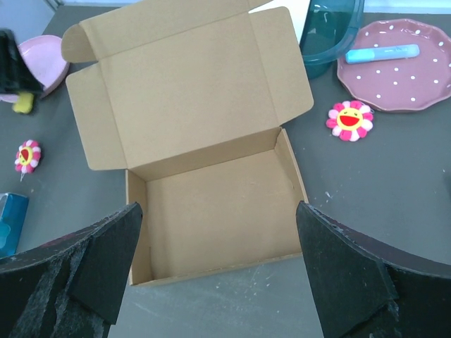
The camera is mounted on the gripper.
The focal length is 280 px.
In this photo, the way the box at (188, 93) must go, left or right, to reach the dotted plate at (403, 84) is right.
In this photo, the way the flower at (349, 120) must go, left or right, to reach the box at (188, 93) is left.
